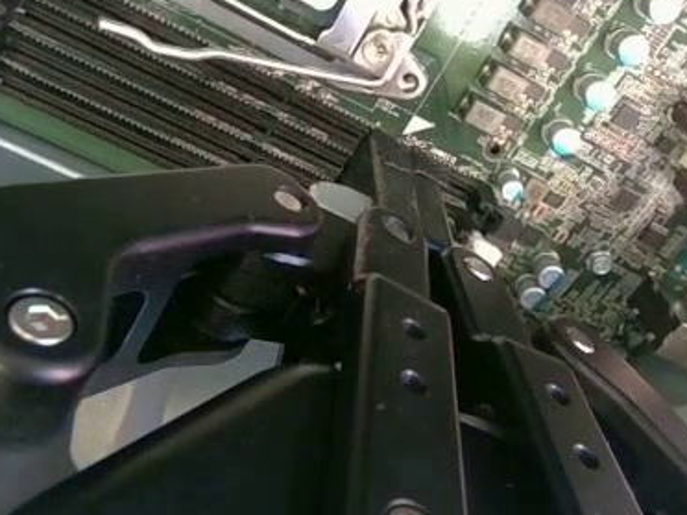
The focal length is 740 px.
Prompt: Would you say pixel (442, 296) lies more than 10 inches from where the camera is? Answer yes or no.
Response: no

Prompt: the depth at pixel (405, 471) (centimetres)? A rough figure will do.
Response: 7 centimetres

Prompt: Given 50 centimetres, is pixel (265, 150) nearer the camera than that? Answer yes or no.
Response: yes

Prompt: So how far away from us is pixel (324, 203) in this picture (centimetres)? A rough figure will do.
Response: 12 centimetres

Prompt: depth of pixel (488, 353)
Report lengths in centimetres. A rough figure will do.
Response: 10 centimetres

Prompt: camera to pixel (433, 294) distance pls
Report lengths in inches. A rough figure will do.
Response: 5 inches

